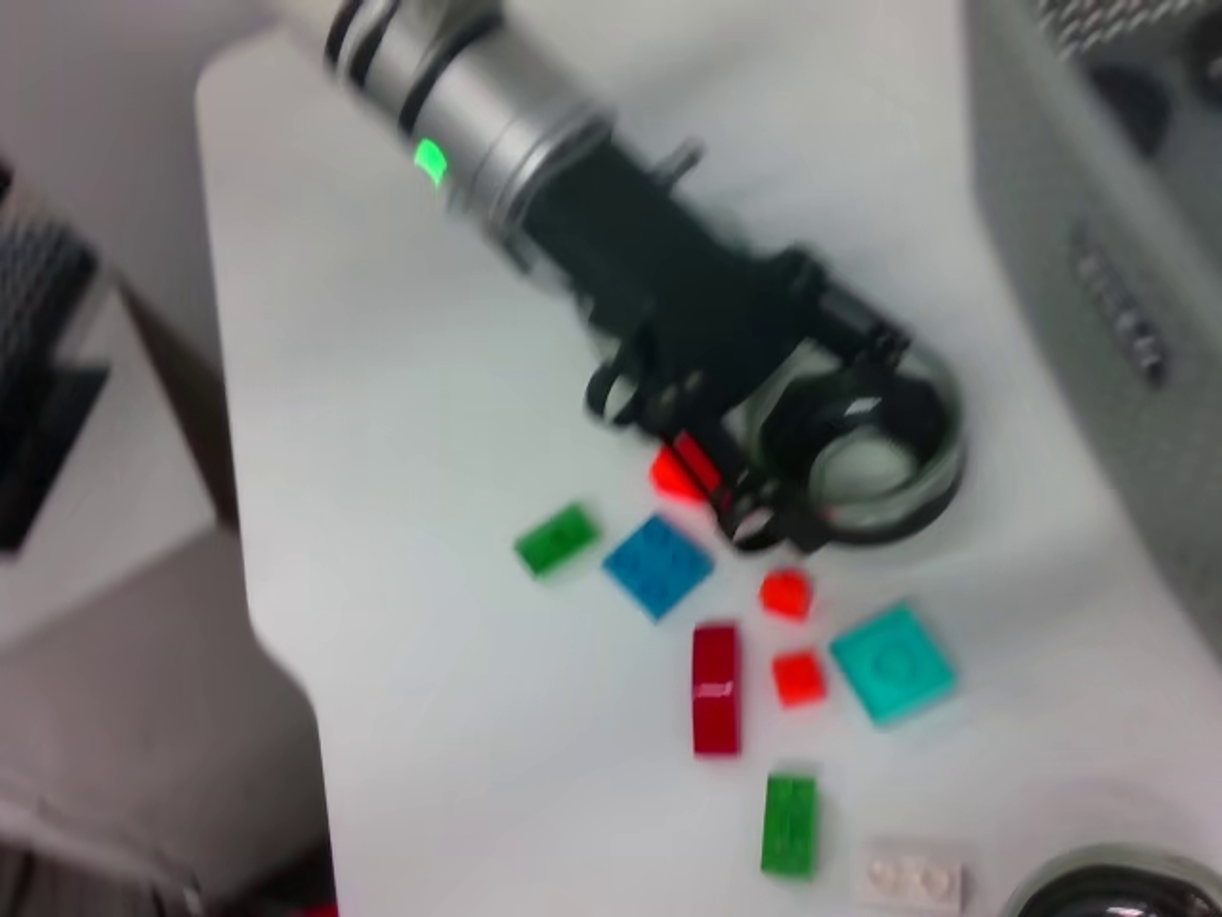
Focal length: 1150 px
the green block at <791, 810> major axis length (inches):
1.2
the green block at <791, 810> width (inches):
0.7
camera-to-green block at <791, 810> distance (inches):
15.1
